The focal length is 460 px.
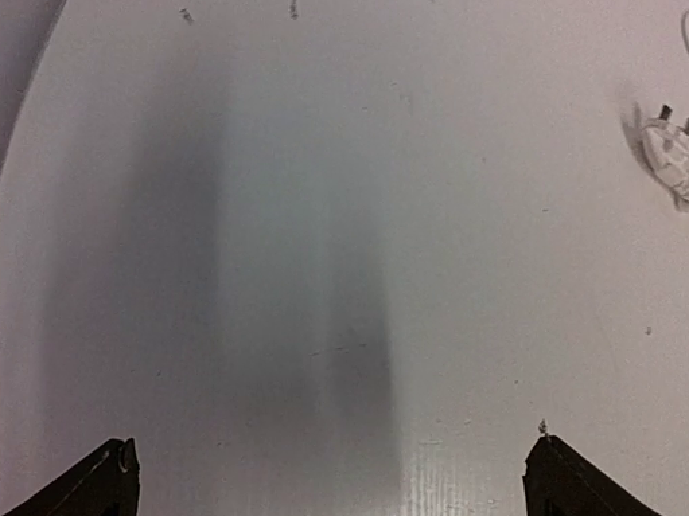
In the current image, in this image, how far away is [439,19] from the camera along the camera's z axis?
0.241 metres

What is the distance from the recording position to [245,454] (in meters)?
0.174

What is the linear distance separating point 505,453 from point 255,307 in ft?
0.416

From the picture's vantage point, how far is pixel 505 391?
0.617ft

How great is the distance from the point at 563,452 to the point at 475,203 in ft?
0.473

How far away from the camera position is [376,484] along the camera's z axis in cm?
17.4

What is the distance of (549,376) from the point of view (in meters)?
0.191

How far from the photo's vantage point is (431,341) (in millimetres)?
192

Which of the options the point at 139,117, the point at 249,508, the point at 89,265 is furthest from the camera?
the point at 139,117

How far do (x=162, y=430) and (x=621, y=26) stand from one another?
37.4 cm

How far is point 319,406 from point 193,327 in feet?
0.206

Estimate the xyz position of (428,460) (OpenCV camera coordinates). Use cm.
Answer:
(3.6, 8.5, 17.9)

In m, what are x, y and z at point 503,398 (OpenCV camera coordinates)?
(0.070, 0.062, 0.187)

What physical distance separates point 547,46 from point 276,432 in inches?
10.29

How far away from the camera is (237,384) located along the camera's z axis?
0.595 feet

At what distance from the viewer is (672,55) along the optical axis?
25.8cm

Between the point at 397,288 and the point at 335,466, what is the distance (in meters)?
0.080

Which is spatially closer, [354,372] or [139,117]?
[354,372]

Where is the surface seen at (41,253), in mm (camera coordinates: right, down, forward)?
(-146, -1, 188)

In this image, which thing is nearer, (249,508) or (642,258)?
(249,508)

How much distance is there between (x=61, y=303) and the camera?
7.20 inches

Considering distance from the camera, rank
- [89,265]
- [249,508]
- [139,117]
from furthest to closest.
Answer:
[139,117], [89,265], [249,508]
